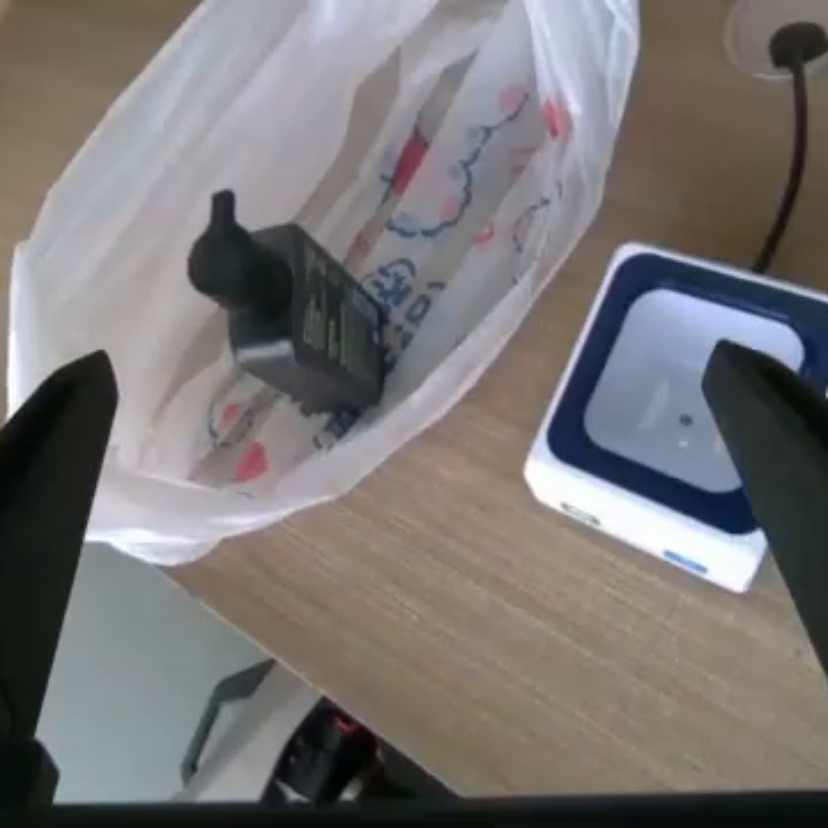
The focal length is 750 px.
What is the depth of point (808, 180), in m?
0.34
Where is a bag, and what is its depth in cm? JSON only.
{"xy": [401, 123], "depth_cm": 43.1}
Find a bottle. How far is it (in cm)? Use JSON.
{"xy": [304, 311], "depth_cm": 32.4}
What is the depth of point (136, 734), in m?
1.24
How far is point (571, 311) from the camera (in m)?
0.37
